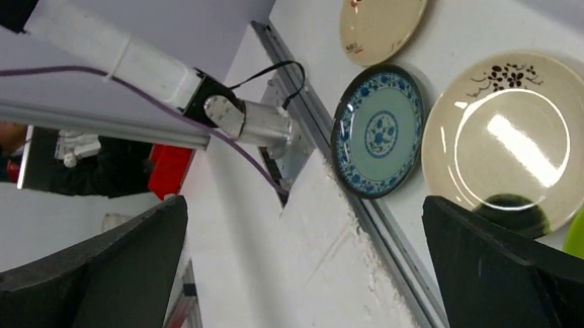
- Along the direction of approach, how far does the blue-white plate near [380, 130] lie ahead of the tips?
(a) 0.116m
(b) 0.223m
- (b) 0.223m
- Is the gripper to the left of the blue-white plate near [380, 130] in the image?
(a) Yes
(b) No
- (a) Yes
